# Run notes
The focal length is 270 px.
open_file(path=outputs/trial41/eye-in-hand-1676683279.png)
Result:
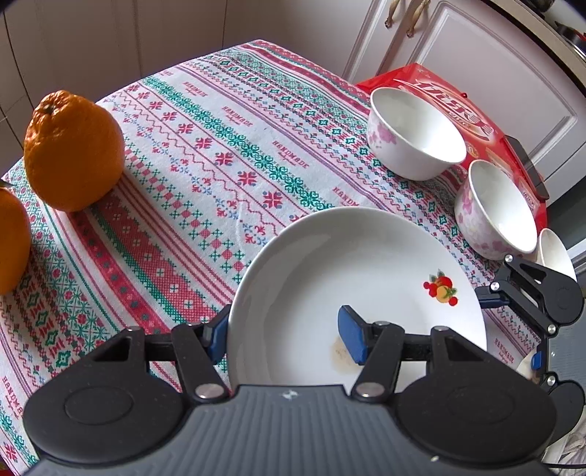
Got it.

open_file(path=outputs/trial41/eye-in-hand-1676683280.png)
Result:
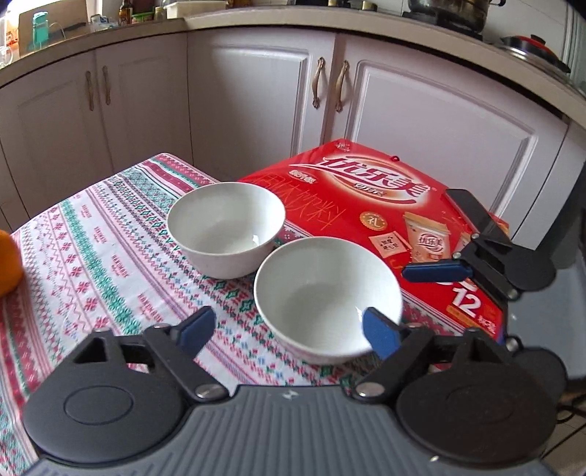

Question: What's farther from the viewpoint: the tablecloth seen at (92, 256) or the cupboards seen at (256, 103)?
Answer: cupboards

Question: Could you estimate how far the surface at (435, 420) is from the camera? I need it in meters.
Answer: 0.042

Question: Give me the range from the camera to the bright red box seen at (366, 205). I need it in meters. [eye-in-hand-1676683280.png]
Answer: 0.387

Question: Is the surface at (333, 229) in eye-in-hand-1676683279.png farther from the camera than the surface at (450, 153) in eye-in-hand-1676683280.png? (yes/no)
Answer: No

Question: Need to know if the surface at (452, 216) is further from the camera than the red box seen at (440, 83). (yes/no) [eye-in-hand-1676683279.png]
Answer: No

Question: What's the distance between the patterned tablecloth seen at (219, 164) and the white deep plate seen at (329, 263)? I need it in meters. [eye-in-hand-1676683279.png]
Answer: 0.121

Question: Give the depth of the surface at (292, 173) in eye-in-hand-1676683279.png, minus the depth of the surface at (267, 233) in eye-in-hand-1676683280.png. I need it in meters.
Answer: -0.044

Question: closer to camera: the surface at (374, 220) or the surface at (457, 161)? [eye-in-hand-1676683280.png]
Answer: surface at (374, 220)

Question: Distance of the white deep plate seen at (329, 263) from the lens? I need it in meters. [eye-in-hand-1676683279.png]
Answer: 0.167

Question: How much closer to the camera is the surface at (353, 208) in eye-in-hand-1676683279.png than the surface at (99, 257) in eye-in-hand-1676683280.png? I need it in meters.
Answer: 0.085

